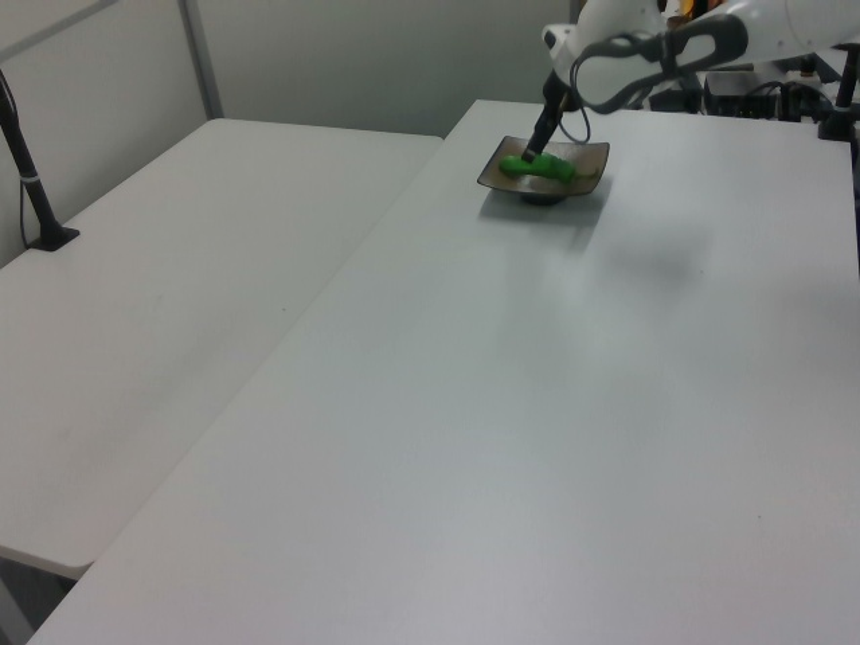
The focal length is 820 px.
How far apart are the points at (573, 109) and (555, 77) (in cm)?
6.3
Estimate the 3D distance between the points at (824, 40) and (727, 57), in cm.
11.1
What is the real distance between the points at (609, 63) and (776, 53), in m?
0.216
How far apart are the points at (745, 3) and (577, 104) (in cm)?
36.3
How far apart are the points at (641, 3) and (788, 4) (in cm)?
24.2
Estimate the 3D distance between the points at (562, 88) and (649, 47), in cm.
24.4
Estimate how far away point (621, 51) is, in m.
1.133
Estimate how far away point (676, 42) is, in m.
1.075
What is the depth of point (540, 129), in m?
1.367
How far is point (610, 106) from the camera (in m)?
1.178
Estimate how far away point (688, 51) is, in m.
1.068
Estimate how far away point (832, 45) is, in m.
1.005
